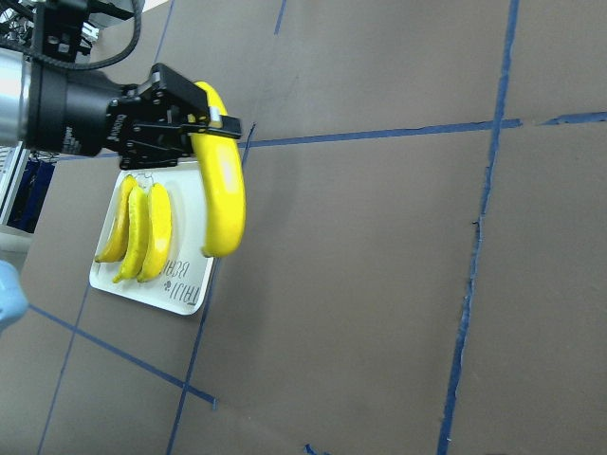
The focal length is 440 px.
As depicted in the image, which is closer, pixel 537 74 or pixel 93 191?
pixel 537 74

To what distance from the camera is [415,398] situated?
1.488 ft

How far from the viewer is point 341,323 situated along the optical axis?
0.532m

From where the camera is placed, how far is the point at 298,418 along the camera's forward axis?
1.754ft

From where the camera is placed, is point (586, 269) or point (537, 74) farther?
point (537, 74)

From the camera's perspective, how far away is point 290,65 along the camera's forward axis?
71.8 centimetres

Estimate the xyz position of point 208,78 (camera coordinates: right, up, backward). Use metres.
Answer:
(-0.190, 0.292, -0.864)

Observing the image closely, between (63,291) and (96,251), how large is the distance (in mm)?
144

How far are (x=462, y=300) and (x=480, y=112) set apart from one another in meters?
0.212

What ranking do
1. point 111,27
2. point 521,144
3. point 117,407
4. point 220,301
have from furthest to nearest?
point 111,27 → point 117,407 → point 220,301 → point 521,144

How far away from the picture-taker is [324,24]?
0.693 m

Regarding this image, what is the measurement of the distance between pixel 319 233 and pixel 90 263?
62.0 centimetres

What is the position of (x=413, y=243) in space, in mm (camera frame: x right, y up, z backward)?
(125, -20, -501)

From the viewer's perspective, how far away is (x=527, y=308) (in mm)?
413

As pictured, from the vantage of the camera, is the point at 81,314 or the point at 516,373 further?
the point at 81,314

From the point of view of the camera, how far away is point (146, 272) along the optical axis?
2.532ft

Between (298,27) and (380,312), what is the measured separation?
1.632ft

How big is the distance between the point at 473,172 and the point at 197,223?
470mm

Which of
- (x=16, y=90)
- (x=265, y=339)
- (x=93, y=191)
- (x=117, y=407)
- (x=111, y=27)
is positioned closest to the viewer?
(x=16, y=90)

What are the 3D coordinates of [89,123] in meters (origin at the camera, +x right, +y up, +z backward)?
(-0.192, 0.092, -0.392)

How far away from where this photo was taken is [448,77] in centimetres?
53.0

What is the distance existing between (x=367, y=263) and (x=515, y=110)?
23.5cm

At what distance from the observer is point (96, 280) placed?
0.917 meters
